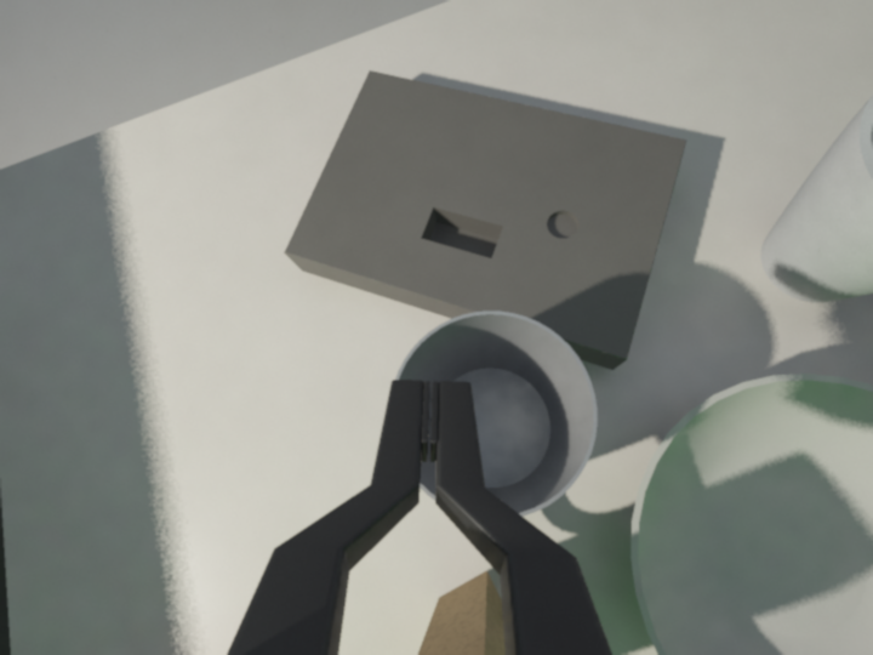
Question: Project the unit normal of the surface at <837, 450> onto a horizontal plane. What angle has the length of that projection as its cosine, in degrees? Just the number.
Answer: 51

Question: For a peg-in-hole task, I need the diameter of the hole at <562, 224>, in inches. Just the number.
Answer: 0.7

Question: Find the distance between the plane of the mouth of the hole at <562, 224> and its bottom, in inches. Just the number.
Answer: 0.2

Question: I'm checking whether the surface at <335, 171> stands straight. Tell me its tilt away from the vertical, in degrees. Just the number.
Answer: 90

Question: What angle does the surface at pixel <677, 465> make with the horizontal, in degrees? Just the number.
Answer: 48

